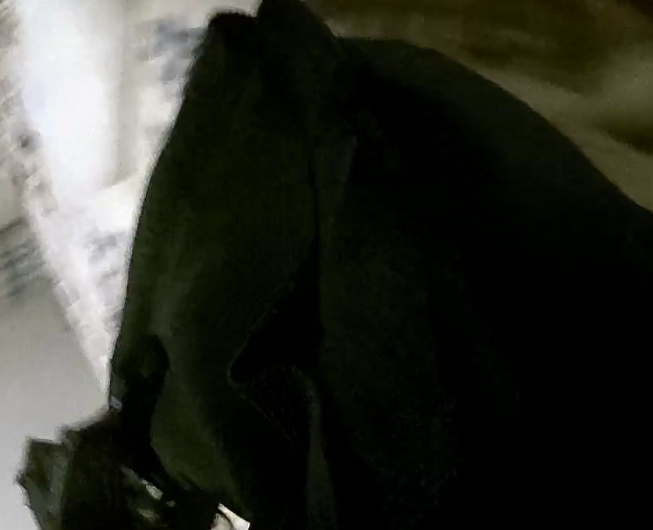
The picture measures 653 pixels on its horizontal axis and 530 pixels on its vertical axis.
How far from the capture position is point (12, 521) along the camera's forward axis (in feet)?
4.18

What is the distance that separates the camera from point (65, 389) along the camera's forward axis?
175.6 centimetres

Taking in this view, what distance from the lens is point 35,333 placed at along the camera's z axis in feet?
6.13

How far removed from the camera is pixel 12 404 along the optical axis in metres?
1.64

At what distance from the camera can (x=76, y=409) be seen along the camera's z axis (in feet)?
5.65

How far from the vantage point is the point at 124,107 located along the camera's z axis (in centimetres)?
32.7

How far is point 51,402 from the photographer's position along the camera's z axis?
170.1 centimetres

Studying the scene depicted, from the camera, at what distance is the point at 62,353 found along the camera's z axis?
185.0cm

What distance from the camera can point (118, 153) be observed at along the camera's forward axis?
36.6 centimetres
